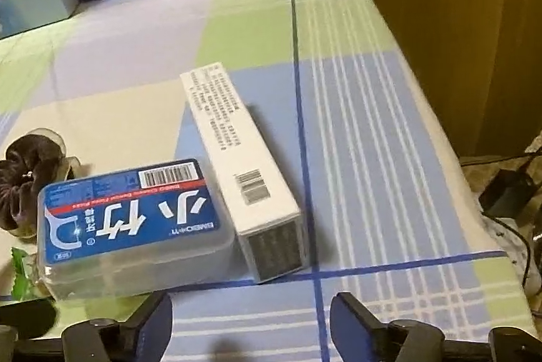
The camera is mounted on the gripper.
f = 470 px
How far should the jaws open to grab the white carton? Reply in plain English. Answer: The estimated width of the white carton is 0.028m.
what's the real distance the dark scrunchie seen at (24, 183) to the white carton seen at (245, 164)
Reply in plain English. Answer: As the crow flies, the dark scrunchie to the white carton is 0.126m.
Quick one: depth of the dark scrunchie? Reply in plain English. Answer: The camera is separated from the dark scrunchie by 0.239m.
